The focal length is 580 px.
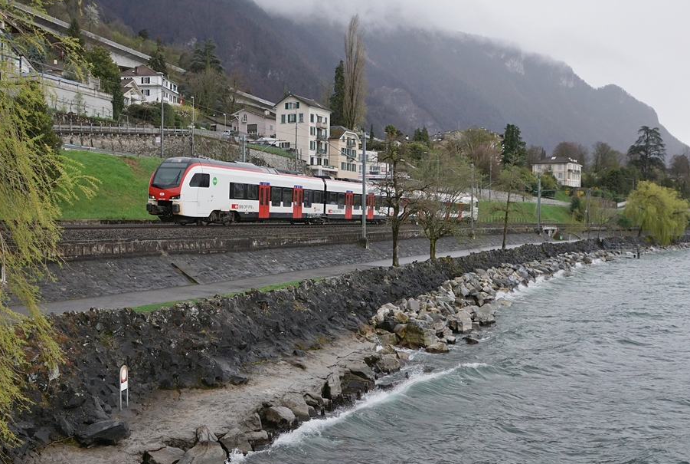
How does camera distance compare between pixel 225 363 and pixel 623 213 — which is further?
pixel 623 213

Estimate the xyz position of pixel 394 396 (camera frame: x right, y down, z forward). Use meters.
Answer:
(1.13, 3.80, 13.48)

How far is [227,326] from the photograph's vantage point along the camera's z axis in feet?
47.1

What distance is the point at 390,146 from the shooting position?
27612mm

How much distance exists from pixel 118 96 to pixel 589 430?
6827 centimetres

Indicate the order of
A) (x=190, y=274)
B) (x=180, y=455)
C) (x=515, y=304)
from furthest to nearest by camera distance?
1. (x=515, y=304)
2. (x=190, y=274)
3. (x=180, y=455)

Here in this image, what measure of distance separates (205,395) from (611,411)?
902 cm

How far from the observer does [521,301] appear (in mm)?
29769

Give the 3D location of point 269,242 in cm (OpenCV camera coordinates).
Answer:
(-328, 47, 2512)

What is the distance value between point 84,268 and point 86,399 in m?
7.26

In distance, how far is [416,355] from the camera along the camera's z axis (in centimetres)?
1758

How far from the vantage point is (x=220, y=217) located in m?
29.6

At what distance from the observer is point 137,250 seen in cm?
1829

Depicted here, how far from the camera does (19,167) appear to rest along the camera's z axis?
18.7 feet

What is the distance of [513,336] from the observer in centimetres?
2096

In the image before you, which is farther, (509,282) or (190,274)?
(509,282)

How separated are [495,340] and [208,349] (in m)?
10.9

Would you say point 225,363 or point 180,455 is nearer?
point 180,455

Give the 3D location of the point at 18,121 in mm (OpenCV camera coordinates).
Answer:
(-3315, -1119, 5908)

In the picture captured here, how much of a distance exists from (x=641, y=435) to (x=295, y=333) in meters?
8.86

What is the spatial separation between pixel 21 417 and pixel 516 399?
1037cm

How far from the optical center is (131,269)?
57.5ft

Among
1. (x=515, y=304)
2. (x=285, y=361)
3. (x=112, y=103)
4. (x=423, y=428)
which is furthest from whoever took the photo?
(x=112, y=103)
